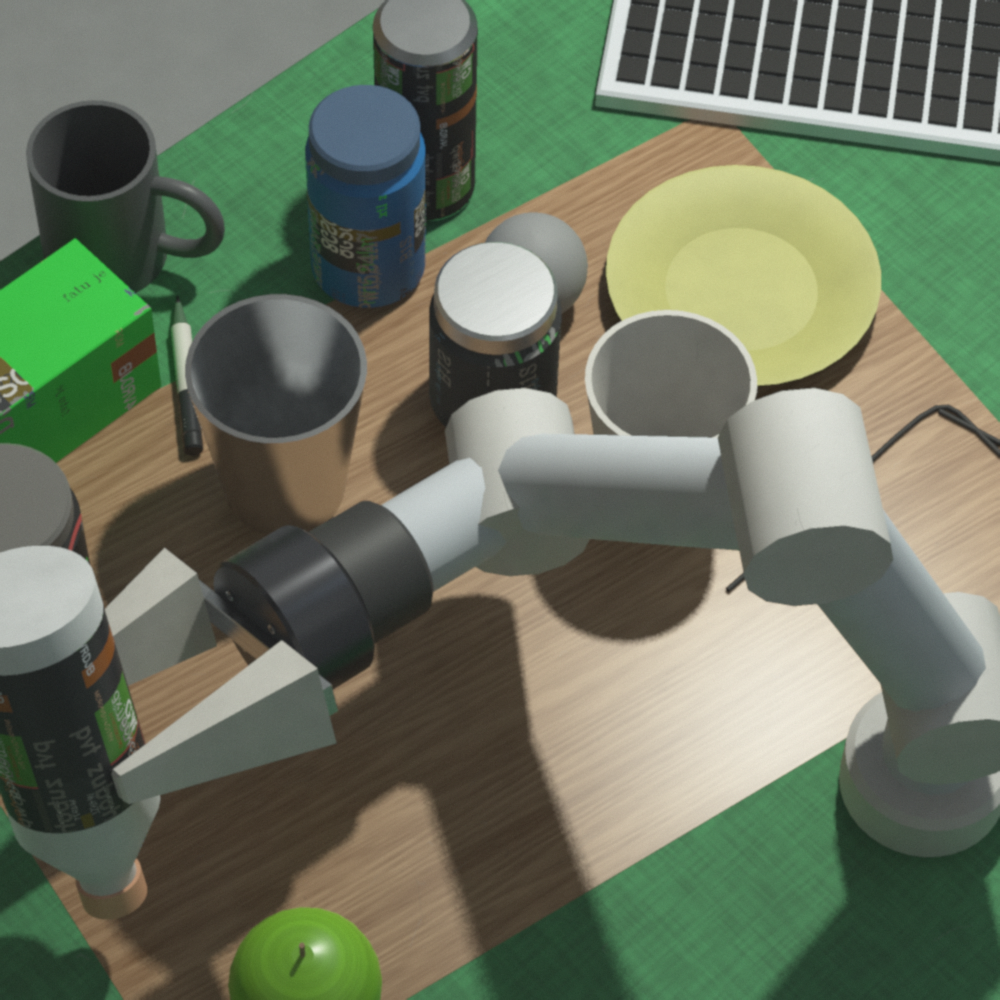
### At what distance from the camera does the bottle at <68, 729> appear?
131 centimetres

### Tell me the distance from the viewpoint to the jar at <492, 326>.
151 centimetres

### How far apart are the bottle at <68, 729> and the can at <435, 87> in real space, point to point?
43 centimetres

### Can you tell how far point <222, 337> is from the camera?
151 centimetres

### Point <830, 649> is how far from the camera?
153 centimetres

